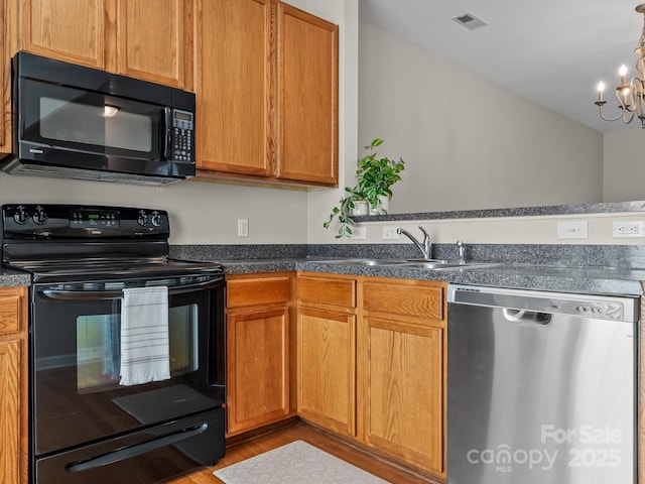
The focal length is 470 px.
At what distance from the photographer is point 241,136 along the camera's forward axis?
2.58m

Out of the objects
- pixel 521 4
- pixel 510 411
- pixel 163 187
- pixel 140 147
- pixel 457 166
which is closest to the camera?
pixel 510 411

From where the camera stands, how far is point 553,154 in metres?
5.83

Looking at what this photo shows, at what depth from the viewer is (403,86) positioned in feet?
12.3

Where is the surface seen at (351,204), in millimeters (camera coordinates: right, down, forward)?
(176, -232, 2914)

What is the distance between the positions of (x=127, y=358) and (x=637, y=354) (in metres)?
1.73

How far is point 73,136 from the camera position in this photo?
1.99 m

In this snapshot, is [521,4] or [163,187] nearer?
[163,187]

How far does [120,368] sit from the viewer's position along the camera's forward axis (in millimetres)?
1841

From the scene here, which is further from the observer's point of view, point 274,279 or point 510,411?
point 274,279

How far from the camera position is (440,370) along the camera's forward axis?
1.85 m

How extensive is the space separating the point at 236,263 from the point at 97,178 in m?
0.79

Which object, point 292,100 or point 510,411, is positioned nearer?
point 510,411

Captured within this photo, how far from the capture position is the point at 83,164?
2004mm

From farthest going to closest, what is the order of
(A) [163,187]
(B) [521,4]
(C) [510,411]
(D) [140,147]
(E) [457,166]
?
(E) [457,166], (B) [521,4], (A) [163,187], (D) [140,147], (C) [510,411]

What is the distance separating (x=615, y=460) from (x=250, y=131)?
2.16m

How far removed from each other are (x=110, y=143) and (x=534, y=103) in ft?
16.0

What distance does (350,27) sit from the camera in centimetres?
304

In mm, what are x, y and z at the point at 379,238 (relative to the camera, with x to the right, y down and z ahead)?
(339, -21, 2828)

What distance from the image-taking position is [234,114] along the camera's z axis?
256cm

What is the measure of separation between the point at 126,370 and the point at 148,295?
297mm

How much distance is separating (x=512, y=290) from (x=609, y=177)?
21.5 ft

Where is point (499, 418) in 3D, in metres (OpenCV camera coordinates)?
(0.61, 0.61, 1.65)
